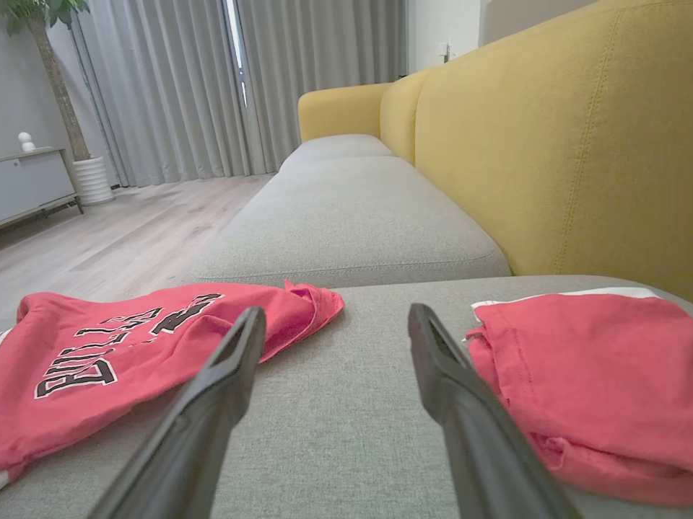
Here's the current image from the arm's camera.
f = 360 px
The jersey at 107,360 to the surface at 206,115, how far?
(1) 3.6 metres (2) 2.0 metres
=> 1
If I'm looking through this camera, how far away is the jersey at 107,360?
(1) 0.3 metres (2) 0.2 metres
=> 1
What's the range from the camera to the surface at 243,197?
(1) 2.6 metres (2) 1.5 metres (3) 0.9 metres (4) 0.5 metres
=> 1
Say which is nearer to the lens: the surface at 55,152 or the surface at 110,270.
(1) the surface at 110,270 (2) the surface at 55,152
=> 1
How far away from the viewer does the surface at 206,115 sit?
(1) 3.4 metres (2) 1.7 metres (3) 0.9 metres (4) 0.4 metres
=> 1
Given 1 metre, is the surface at 616,194 nearer the camera than that?
(1) No (2) Yes
=> 2
the surface at 84,231 further than 4 metres from cam
(1) No (2) Yes
=> 1
